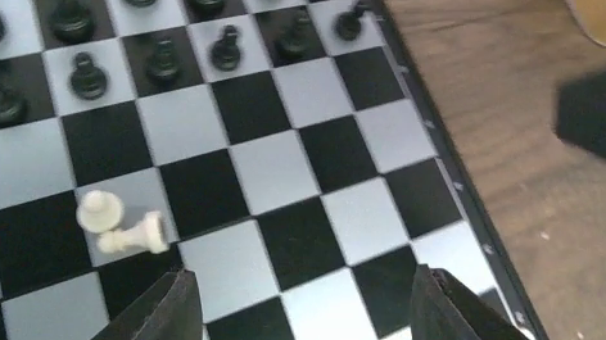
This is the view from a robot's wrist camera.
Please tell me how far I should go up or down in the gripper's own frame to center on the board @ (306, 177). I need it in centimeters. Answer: Down 5 centimeters
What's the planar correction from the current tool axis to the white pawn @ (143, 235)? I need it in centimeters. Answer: Left 6 centimeters, then down 4 centimeters
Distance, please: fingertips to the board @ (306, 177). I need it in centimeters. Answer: 13 centimeters
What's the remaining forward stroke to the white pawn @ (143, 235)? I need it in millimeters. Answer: 76 millimeters
